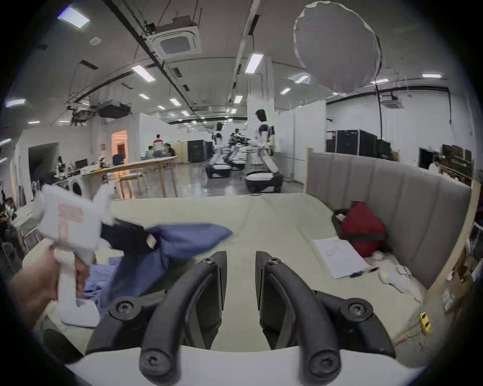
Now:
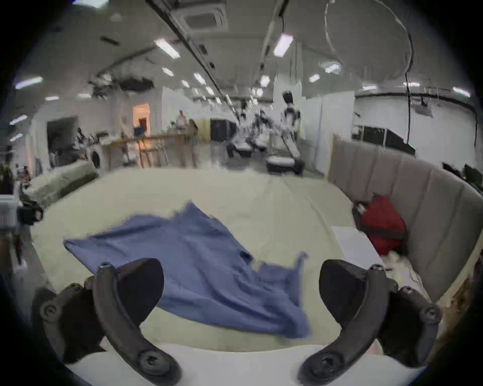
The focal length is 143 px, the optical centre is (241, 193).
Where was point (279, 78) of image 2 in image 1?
[252, 95]
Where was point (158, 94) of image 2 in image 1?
[135, 119]
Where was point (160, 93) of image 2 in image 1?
[137, 118]
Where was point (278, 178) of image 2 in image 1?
[259, 198]
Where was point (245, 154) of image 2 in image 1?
[224, 173]
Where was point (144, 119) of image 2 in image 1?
[122, 145]
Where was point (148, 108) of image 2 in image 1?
[126, 134]
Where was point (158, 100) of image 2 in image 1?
[135, 125]
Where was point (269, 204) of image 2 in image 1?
[251, 226]
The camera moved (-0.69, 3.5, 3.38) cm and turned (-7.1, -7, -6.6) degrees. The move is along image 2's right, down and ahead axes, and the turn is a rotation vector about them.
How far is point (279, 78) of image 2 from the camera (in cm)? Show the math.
Same point in image 1: (252, 95)
Lens distortion: too large to triangulate
Estimated depth ≈ 442.0 cm
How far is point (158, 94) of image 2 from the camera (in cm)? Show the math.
Same point in image 1: (135, 119)
Lens distortion: too large to triangulate
Estimated depth ≈ 515.1 cm
